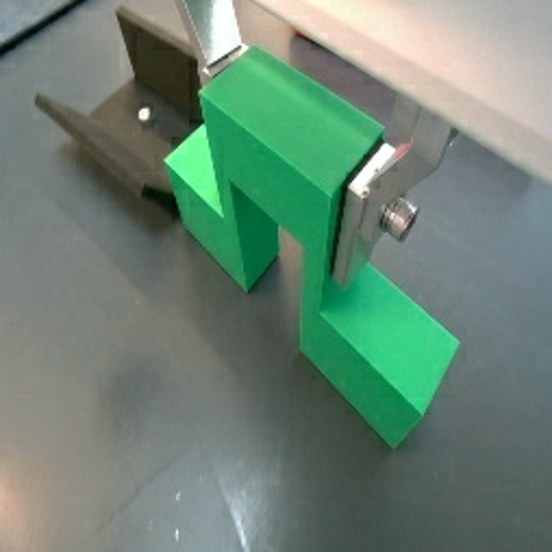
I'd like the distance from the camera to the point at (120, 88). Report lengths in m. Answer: Approx. 0.300 m
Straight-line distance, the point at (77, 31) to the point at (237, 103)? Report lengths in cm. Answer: Approx. 32.6 cm
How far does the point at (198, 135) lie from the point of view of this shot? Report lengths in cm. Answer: Approx. 20.2 cm
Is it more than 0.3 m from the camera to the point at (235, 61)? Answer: No
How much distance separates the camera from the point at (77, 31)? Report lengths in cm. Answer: Approx. 34.5 cm
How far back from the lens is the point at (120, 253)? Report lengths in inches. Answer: Approx. 8.7 in
